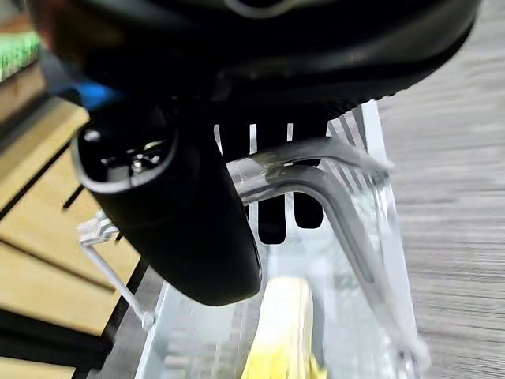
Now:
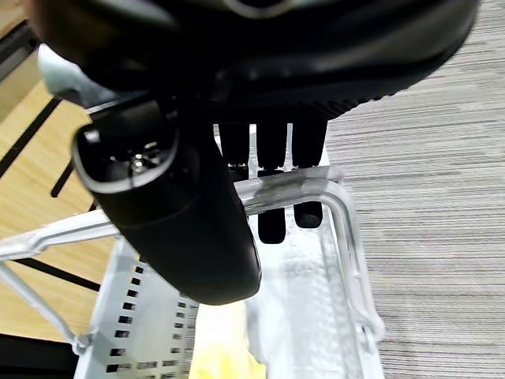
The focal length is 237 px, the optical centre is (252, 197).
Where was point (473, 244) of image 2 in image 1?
[459, 283]
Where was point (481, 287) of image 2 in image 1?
[459, 332]
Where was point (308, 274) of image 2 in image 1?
hidden
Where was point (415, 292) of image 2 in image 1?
hidden
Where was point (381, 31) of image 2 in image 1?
on the gripper
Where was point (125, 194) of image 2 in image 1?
on the gripper
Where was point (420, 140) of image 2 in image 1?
[423, 164]
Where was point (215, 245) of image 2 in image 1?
on the gripper
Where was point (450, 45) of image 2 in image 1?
on the gripper
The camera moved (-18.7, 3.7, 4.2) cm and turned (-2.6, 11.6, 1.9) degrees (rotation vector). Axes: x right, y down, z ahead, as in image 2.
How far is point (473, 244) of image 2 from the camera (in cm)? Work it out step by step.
In image 1: (459, 283)
Lens distortion: small
With the camera's turn undone = (459, 283) rotated by (2.6, -11.6, -1.9) degrees = (386, 255)
Disparity in x = 386 − 473 = -87 px
Pixels from centre = 386 − 252 = 134 px
Depth = (focal length × move right − pixels from centre × move ahead) ÷ disparity = (237 × (-18.7) − 134 × 4.2) ÷ (-87) = (-4431.9 − 562.8) ÷ (-87) = -4994.7 ÷ (-87) = 57.4 cm
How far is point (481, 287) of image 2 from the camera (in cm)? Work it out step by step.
In image 1: (459, 332)
Lens distortion: small
With the camera's turn undone = (459, 332) rotated by (2.6, -11.6, -1.9) degrees = (386, 296)
Disparity in x = 386 − 481 = -95 px
Pixels from centre = 386 − 252 = 134 px
Depth = (focal length × move right − pixels from centre × move ahead) ÷ disparity = (237 × (-18.7) − 134 × 4.2) ÷ (-95) = (-4431.9 − 562.8) ÷ (-95) = -4994.7 ÷ (-95) = 52.6 cm
